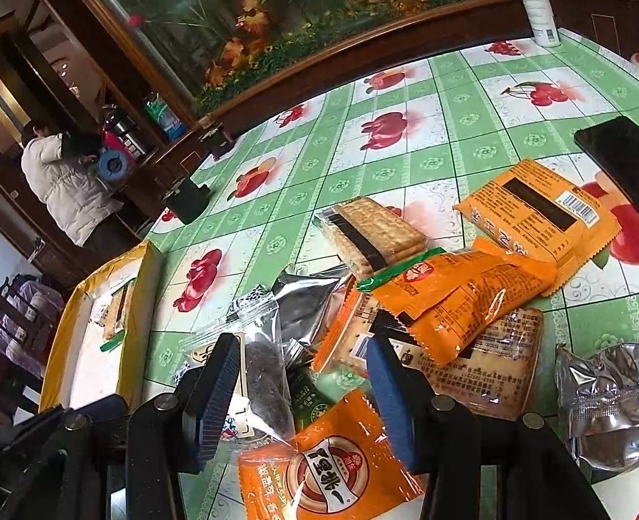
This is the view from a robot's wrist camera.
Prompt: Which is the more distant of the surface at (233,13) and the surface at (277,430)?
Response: the surface at (233,13)

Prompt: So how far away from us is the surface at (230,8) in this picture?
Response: 96.8 centimeters

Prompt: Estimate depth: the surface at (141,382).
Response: 27.2 centimeters

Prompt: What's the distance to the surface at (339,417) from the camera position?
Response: 14.8 centimeters

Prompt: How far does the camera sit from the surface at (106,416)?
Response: 16.6 centimeters

